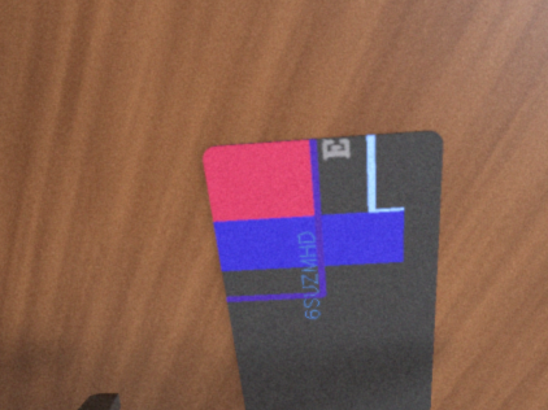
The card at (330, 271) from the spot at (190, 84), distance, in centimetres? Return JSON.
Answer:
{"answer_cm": 5.6}
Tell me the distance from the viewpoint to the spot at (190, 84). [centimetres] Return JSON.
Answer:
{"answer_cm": 10.0}
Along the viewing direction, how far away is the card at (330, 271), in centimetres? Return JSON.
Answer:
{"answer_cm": 11.7}
